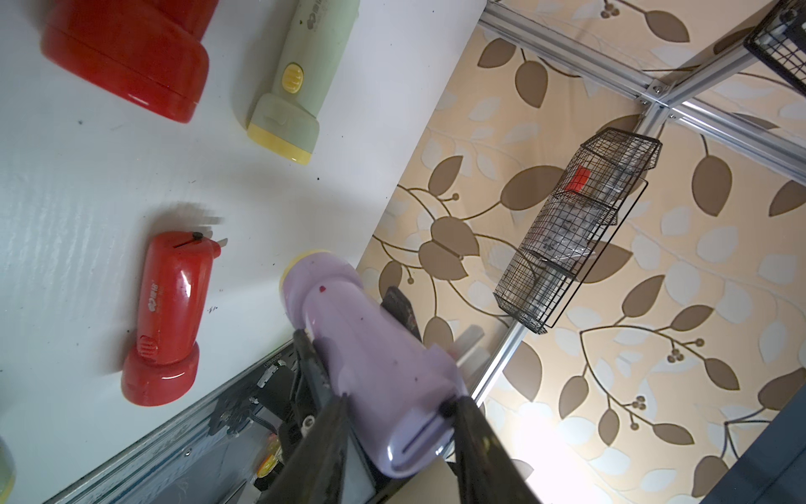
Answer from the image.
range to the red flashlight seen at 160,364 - 20 cm
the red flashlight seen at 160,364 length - 12 cm
